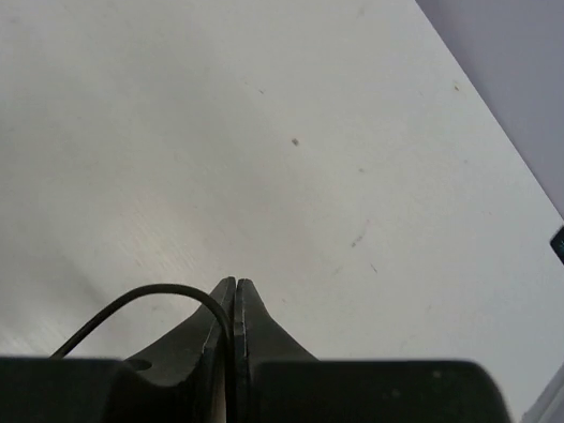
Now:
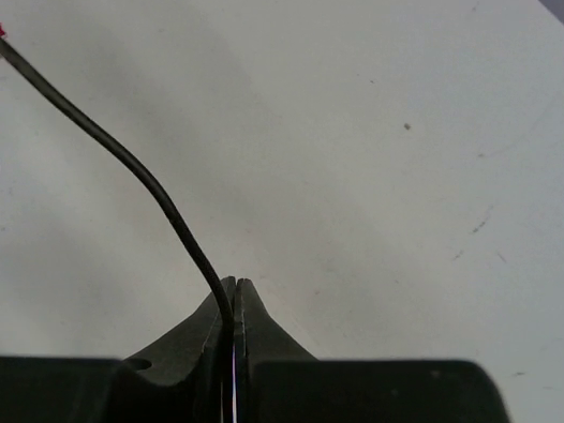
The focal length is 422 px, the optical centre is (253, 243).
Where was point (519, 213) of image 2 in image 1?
[391, 225]
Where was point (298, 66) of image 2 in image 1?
[183, 72]
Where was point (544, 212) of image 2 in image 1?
[411, 223]
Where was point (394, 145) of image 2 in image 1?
[282, 161]
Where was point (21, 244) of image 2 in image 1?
out of view
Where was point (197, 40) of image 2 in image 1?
[63, 35]
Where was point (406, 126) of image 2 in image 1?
[294, 142]
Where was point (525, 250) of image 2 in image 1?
[394, 259]
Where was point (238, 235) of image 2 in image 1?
[128, 267]
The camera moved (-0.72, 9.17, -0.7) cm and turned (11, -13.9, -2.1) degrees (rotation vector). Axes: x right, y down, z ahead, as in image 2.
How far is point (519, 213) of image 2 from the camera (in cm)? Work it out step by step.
Match in image 1: (391, 225)
Lens distortion: small
Without the rotation = (391, 225) rotated by (-11, 13.9, 2.1) degrees = (519, 318)
Disparity in y = 318 − 213 = 105 px
Pixels from centre = 318 − 243 = 75 px
Depth = (focal length × move down − pixels from centre × move ahead) ÷ disparity = (422 × 9.17 − 75 × (-0.7)) ÷ 105 = (3869.74 − (-52.5)) ÷ 105 = 3922.24 ÷ 105 = 37.4 cm
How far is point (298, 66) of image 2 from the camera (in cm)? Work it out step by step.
Match in image 1: (183, 72)
Lens distortion: small
Without the rotation = (183, 72) rotated by (-11, 13.9, 2.1) degrees = (292, 161)
Disparity in y = 161 − 66 = 95 px
Pixels from centre = 161 − 243 = -82 px
Depth = (focal length × move down − pixels from centre × move ahead) ÷ disparity = (422 × 9.17 − (-82) × (-0.7)) ÷ 95 = (3869.74 − 57.4) ÷ 95 = 3812.34 ÷ 95 = 40.1 cm
